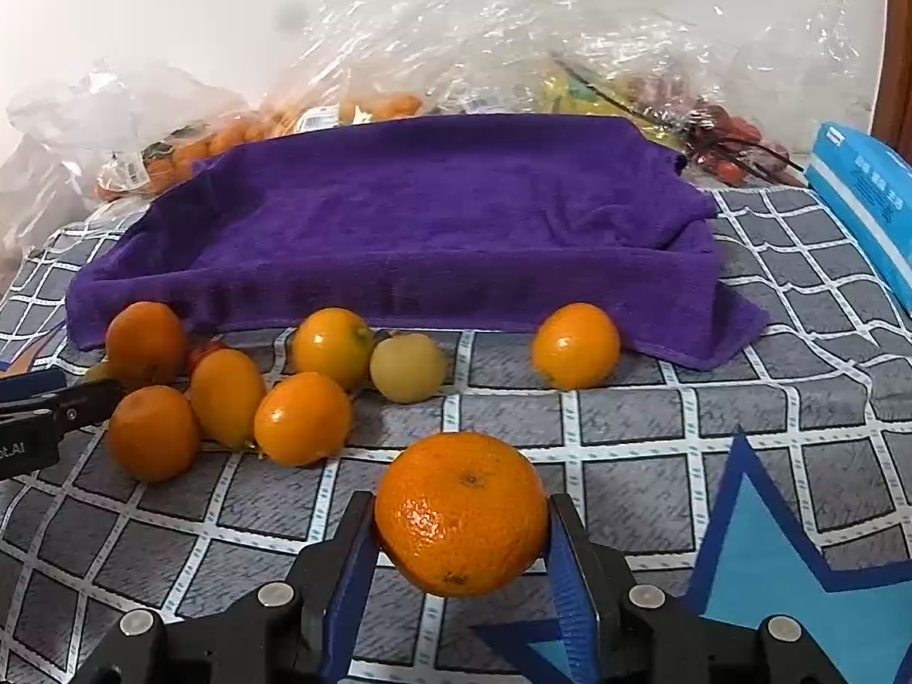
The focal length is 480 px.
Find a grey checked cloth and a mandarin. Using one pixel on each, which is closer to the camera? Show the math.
Grey checked cloth: at (800, 401), depth ≈ 14.4 cm
Mandarin: at (462, 514), depth ≈ 9.7 cm
Compare the depths: 9.7 < 14.4
Closer to the camera: mandarin
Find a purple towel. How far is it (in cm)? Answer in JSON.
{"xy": [422, 223], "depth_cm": 27.4}
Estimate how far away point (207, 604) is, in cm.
12.6
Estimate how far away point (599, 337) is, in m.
0.167
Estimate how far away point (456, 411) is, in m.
0.174
